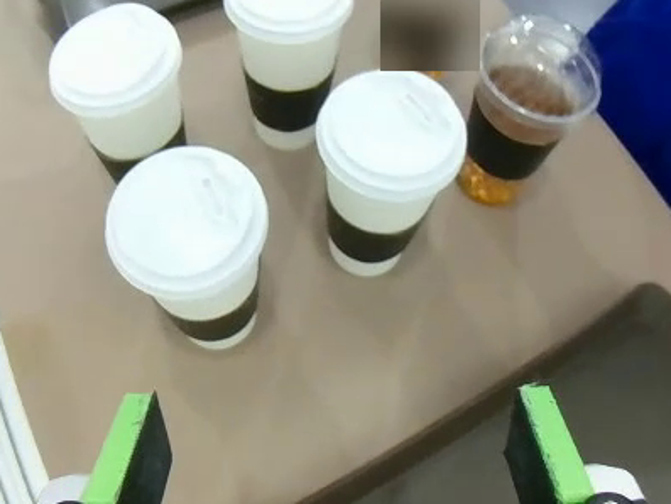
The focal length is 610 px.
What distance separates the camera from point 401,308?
480mm

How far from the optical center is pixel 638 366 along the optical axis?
1.536ft

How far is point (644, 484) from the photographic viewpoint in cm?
42.6

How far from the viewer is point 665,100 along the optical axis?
54.2 cm

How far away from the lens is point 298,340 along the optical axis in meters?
0.465

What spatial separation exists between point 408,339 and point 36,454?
0.390 meters

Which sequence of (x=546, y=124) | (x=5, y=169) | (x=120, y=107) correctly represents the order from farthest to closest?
(x=5, y=169) → (x=546, y=124) → (x=120, y=107)

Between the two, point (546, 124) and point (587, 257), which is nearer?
point (546, 124)

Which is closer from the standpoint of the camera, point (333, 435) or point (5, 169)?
point (333, 435)

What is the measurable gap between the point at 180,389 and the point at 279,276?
11.9 centimetres

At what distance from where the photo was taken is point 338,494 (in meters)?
0.398

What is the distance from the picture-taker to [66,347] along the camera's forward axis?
44.8 centimetres

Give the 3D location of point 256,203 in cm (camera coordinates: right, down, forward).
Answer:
(-4.2, -2.5, 32.4)

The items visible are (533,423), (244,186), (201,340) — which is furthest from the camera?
(201,340)

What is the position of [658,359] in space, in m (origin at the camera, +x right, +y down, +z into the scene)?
(0.276, 0.094, 0.471)

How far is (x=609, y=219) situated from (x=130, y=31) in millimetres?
436

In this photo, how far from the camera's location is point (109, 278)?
47.4cm

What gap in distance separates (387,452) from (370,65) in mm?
365

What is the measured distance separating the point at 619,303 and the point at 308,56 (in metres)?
0.312

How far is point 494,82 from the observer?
0.396m

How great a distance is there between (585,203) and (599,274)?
0.071 metres

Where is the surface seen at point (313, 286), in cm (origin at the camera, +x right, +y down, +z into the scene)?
(-1.7, 2.7, 48.4)

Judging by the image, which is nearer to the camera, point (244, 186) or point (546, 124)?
point (244, 186)
